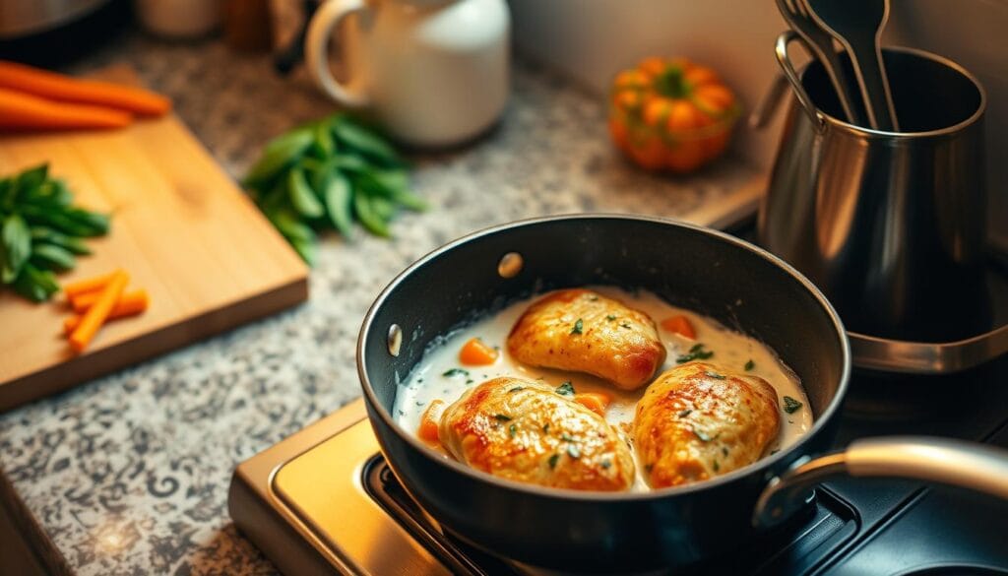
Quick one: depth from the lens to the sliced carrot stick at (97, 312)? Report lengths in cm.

107 centimeters

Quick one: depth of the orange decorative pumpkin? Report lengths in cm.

119 centimeters

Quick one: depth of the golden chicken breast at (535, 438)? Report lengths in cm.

82 centimeters

